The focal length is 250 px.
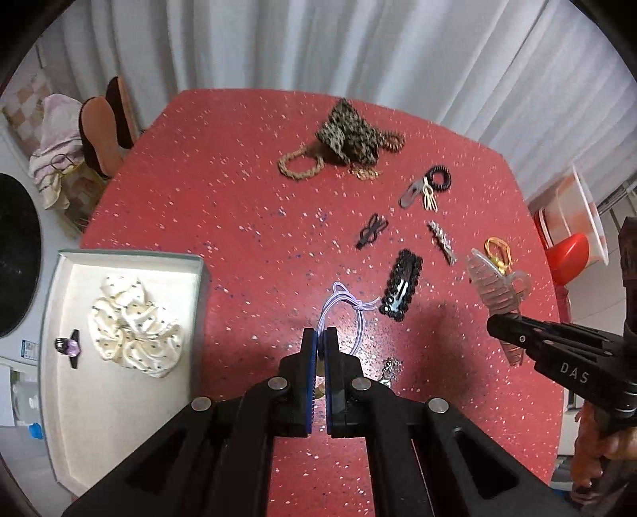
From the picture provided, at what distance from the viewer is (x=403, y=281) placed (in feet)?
0.819

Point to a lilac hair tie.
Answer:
[345, 304]

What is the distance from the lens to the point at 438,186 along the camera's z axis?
31.9 centimetres

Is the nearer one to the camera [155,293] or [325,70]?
[155,293]

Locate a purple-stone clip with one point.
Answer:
(70, 347)

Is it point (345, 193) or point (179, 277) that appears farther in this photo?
point (345, 193)

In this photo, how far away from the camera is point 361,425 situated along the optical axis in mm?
63

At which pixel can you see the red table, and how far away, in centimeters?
(223, 199), 26.2 centimeters

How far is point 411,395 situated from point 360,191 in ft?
0.802

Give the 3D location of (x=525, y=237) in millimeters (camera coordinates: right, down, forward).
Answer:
(388, -66, 343)

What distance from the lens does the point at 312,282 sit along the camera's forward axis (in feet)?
0.789

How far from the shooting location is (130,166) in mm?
259

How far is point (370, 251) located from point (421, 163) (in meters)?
0.207

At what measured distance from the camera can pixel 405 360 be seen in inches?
8.85

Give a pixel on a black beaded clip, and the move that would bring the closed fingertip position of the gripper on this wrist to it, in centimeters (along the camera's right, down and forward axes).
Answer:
(401,284), offset (8.4, -2.2, 11.7)

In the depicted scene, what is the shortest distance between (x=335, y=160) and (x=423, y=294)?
210mm

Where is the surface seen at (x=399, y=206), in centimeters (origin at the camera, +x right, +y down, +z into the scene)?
(10.1, -8.6, 29.9)

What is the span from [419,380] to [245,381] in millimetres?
168

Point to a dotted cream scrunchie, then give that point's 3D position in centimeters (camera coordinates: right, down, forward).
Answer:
[131, 326], at (-15.3, 4.4, 15.2)

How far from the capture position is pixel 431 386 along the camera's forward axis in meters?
0.218

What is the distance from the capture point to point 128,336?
6.20 inches

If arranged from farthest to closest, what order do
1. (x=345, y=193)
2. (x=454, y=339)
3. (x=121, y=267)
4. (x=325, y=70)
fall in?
(x=325, y=70), (x=345, y=193), (x=454, y=339), (x=121, y=267)
